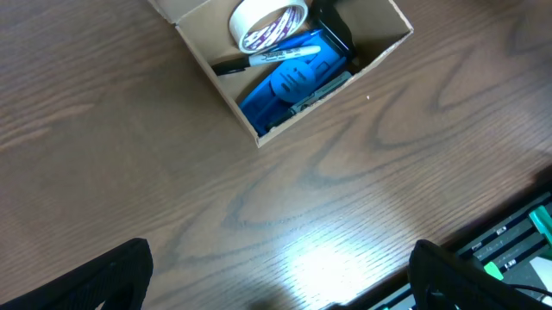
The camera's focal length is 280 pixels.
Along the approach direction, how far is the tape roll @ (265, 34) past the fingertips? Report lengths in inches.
11.3 inches
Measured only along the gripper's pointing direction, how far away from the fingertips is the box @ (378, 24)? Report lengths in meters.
0.268 meters
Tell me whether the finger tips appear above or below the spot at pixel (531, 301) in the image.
above
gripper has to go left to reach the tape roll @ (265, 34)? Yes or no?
yes
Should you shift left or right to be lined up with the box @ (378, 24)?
right
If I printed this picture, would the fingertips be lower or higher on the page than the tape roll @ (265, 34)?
lower
